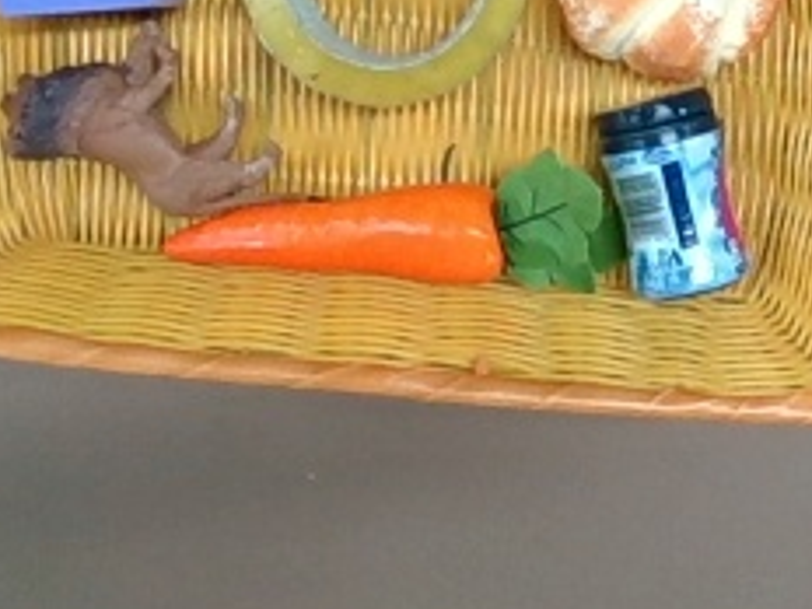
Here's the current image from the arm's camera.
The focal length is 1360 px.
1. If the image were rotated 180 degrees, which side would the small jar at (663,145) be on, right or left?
left
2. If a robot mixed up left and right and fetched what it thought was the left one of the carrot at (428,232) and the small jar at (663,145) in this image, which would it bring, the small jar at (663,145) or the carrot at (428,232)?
the small jar
